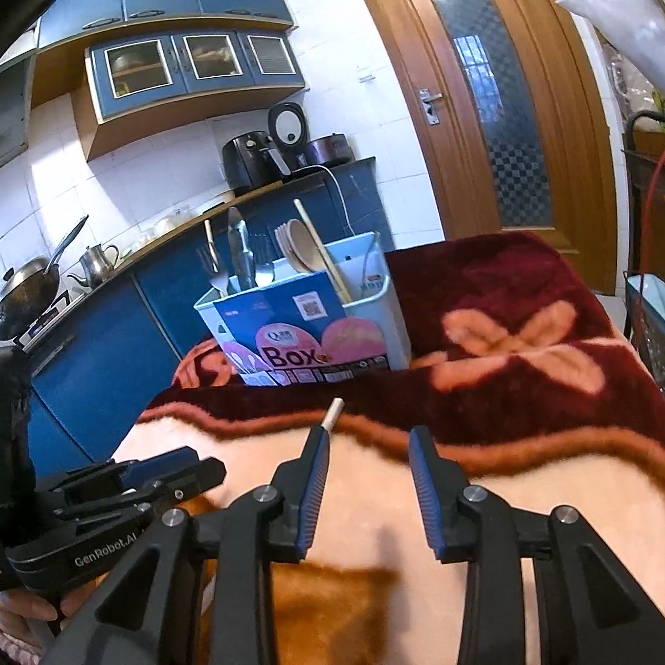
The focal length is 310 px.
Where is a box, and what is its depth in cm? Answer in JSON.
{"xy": [285, 333], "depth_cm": 25.6}
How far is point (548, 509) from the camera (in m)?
0.135
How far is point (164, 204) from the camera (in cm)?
102.2
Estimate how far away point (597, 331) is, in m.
0.239
